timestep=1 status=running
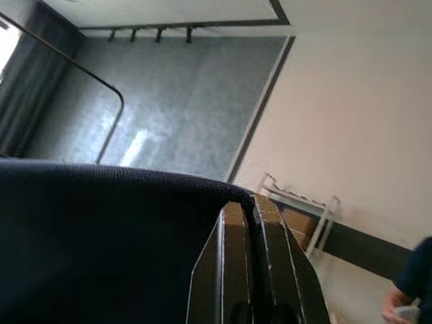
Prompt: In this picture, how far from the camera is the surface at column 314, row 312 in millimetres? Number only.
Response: 62

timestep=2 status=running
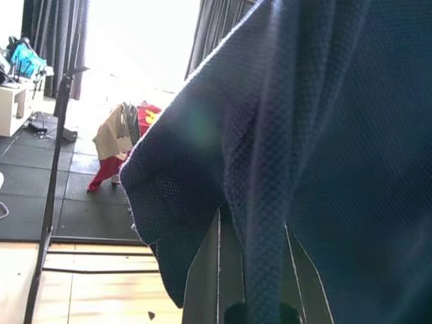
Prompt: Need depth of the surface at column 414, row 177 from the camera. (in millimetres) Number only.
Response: 96

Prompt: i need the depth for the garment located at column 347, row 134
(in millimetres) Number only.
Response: 87

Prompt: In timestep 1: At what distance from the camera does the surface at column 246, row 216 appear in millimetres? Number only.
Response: 95

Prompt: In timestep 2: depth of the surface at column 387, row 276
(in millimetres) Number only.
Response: 107

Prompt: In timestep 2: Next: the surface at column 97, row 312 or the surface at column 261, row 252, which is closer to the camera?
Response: surface at column 261, row 252

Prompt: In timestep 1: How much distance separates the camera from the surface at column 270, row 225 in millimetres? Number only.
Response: 83

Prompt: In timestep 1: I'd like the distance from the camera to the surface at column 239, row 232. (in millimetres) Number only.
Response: 81

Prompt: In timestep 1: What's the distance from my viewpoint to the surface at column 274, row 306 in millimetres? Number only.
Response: 63

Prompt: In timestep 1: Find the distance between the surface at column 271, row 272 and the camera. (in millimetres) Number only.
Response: 69

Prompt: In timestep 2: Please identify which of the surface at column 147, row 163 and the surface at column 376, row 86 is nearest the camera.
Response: surface at column 376, row 86

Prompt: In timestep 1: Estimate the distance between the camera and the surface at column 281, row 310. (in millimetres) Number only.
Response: 62

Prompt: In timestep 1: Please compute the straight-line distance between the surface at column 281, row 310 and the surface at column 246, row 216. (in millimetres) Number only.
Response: 35

